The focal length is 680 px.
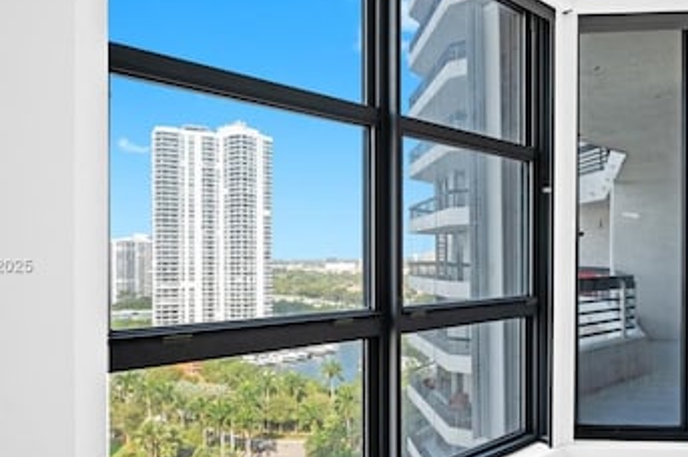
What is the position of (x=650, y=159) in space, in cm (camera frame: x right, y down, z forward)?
(140, -32, 297)

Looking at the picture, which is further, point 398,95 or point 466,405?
point 466,405

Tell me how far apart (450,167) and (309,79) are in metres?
0.74

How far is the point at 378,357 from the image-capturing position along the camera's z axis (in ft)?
7.19

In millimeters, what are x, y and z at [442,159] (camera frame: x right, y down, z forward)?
(373, -256, 2525)

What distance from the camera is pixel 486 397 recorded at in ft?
8.93

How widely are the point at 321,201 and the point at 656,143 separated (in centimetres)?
175

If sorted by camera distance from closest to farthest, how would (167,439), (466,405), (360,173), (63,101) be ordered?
1. (63,101)
2. (167,439)
3. (360,173)
4. (466,405)

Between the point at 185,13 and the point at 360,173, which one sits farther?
the point at 360,173

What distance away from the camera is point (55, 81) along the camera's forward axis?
1.37 meters

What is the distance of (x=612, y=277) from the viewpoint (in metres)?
3.01

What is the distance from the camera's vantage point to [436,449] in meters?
2.46

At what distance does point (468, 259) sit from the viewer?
8.64 ft

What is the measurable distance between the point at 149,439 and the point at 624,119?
2.41 meters

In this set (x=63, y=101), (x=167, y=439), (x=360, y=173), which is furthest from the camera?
(x=360, y=173)

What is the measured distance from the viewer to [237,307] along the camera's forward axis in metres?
1.86

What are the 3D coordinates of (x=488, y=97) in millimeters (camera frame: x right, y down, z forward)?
(598, -536, 2764)

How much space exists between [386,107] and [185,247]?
820 mm

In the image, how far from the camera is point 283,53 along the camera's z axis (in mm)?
2016

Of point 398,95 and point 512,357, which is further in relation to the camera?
point 512,357

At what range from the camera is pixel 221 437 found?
6.00ft

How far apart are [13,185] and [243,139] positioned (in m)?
0.69

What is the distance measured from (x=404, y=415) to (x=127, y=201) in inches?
46.9
